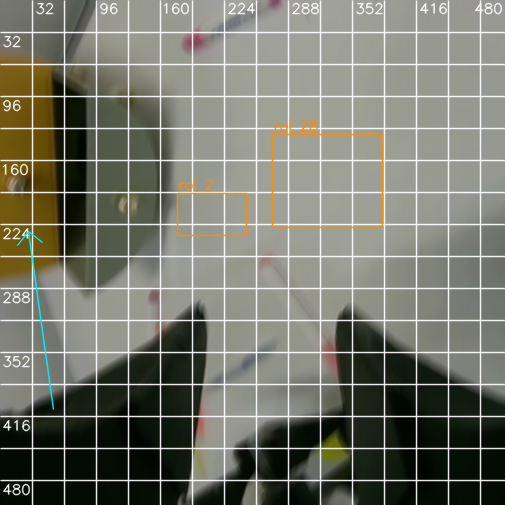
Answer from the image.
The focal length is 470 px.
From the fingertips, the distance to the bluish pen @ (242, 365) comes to 34.5 centimetres.
